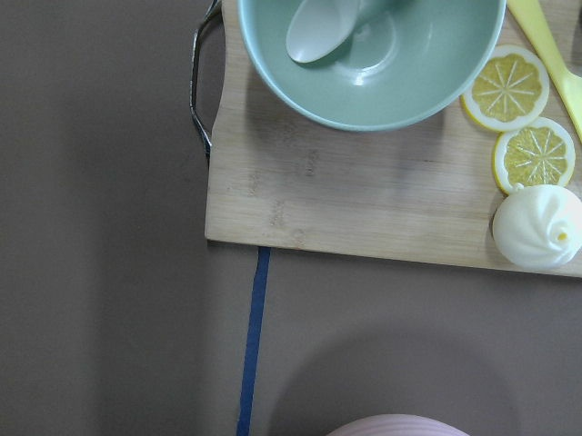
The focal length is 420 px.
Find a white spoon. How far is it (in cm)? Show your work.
Pixel: (322, 23)
Edge pixels: (287, 31), (352, 31)
Span in pixels = 352 - 287 = 65 px
True span ≈ 3.9 cm
Depth = focal length * true span / span in pixels = 420 * 3.9 / 65 = 25.2 cm
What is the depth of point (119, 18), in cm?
29.5
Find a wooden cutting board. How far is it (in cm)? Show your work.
Pixel: (406, 194)
Edge pixels: (217, 119), (492, 147)
Span in pixels = sqrt((492 - 217)^2 + (147 - 119)^2) = 276 px
True span ≈ 19.5 cm
Depth = focal length * true span / span in pixels = 420 * 19.5 / 276 = 29.7 cm
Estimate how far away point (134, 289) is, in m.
0.319
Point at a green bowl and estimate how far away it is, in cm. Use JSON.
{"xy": [409, 61], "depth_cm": 25.9}
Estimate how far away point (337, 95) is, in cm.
26.0
